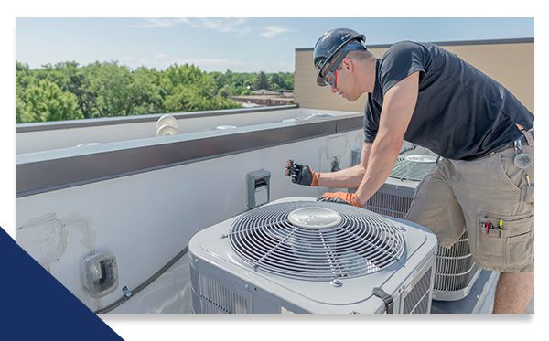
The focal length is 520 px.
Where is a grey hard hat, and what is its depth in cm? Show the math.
Location: (335, 47)
Endpoints: (315, 64), (356, 31)
Size in the image = sqrt((356 - 315)**2 + (64 - 31)**2) = 53 px
Physical size ~ 21.7 cm
Depth = focal length * physical size / size in the image = 520 * 21.7 / 53 = 212.9 cm
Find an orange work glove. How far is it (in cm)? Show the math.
Location: (341, 198)
Endpoints: (317, 198), (360, 200)
Size in the image = sqrt((360 - 317)**2 + (200 - 198)**2) = 43 px
Physical size ~ 18.4 cm
Depth = focal length * physical size / size in the image = 520 * 18.4 / 43 = 222.5 cm
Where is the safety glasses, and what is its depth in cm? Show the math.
Location: (334, 69)
Endpoints: (328, 84), (343, 50)
Size in the image = sqrt((343 - 328)**2 + (84 - 50)**2) = 37 px
Physical size ~ 15.6 cm
Depth = focal length * physical size / size in the image = 520 * 15.6 / 37 = 219.2 cm
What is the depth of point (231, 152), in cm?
242.7
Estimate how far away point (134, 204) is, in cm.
210.3
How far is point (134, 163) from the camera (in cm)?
205.2
